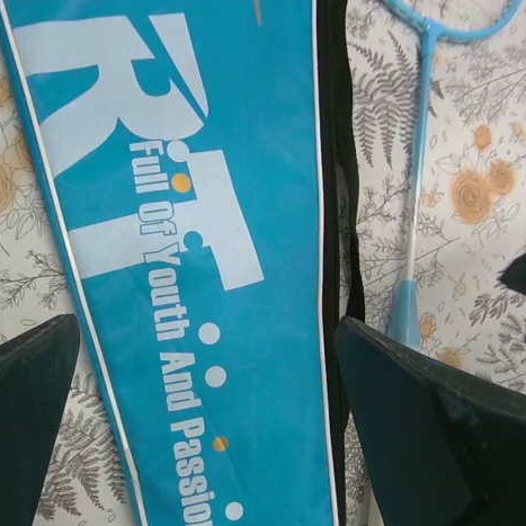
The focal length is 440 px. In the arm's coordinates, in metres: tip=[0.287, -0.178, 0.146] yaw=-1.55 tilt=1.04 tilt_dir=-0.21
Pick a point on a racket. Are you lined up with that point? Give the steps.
Racket: at (462, 21)
Spot straight below the gripper: (144, 327)
Gap right in the picture ≈ 0.269 m
Gap up in the picture ≈ 0.260 m
Picture right, in the arm's axes = (cos(yaw), sin(yaw)) = (cos(-1.55), sin(-1.55)) = (0.021, -1.000)
Picture up, in the arm's axes = (-sin(yaw), cos(yaw)) = (1.000, 0.021)
Move = gap right × picture right + gap up × picture up = 0.269 × (0.021, -1.000) + 0.260 × (1.000, 0.021) = (0.266, -0.264) m
Target = tip + move = (0.287, -0.178) + (0.266, -0.264) = (0.553, -0.442) m
Length of the move = √(0.266² + (-0.264)²) = 0.375 m
Lined up (within 0.02 m)? 0.375 ≥ 0.02, so no
